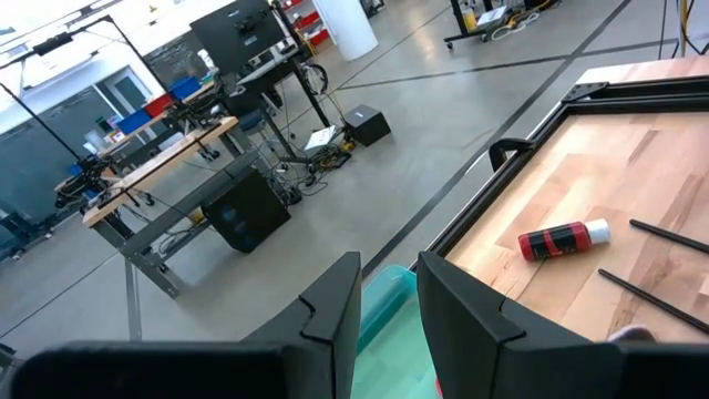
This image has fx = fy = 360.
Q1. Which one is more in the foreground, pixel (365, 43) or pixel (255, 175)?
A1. pixel (255, 175)

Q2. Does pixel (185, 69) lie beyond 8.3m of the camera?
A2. no

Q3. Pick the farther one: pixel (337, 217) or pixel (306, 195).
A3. pixel (306, 195)

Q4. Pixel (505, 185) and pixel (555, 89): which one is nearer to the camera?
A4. pixel (505, 185)

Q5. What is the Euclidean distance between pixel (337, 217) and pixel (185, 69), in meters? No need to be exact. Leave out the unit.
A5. 3.4

